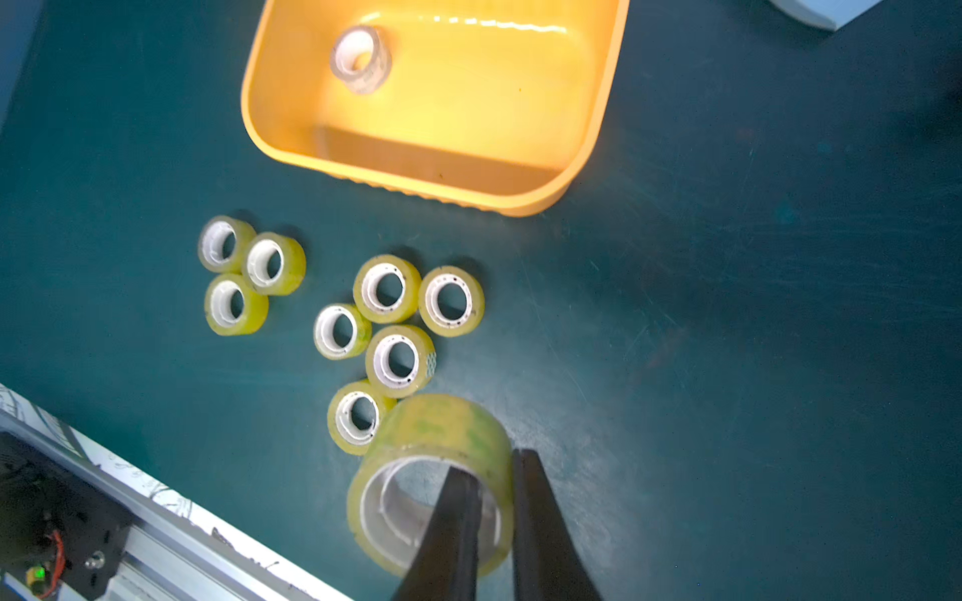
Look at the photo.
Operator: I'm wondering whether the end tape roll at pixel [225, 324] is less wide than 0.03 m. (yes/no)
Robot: No.
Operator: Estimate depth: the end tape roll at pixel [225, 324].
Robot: 0.278 m.
